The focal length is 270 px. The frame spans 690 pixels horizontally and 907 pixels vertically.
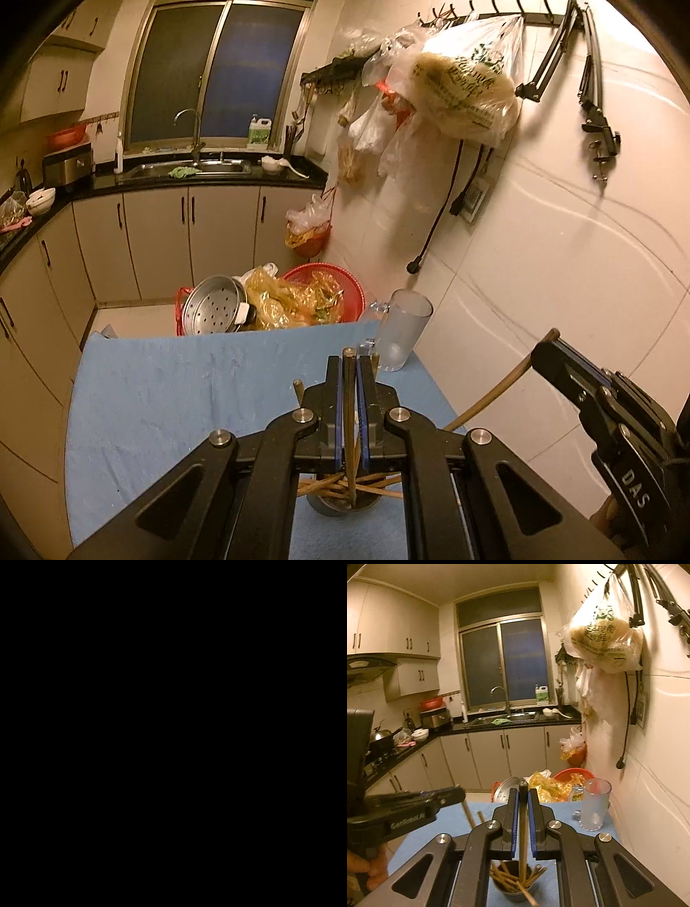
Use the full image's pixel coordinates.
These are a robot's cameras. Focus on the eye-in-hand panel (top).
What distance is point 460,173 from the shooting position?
0.53 m

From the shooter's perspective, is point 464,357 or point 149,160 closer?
point 464,357

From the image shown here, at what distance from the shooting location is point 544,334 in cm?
38.7

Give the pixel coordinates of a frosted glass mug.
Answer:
[401,332]

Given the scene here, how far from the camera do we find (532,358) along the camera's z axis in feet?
0.36

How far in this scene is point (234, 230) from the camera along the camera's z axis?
4.182 feet

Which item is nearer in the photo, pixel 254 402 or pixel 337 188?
pixel 254 402

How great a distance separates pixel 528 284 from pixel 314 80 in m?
1.53

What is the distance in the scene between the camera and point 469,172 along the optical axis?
50.5 cm

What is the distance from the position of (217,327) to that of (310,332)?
1.272 ft

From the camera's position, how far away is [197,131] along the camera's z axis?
4.230 ft

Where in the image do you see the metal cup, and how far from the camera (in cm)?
(345, 504), 21.5 cm

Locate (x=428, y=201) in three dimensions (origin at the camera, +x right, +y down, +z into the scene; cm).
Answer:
(20.1, -22.7, 58.5)

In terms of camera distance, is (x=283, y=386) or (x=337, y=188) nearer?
(x=283, y=386)

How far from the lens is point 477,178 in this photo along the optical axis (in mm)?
490

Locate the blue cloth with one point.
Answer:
(181, 388)

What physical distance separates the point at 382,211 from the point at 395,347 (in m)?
0.54

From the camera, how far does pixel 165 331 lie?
1.23 metres

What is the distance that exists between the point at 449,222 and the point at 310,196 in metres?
0.90

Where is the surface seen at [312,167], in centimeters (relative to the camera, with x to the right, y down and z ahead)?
(-18.8, -76.4, 143.1)
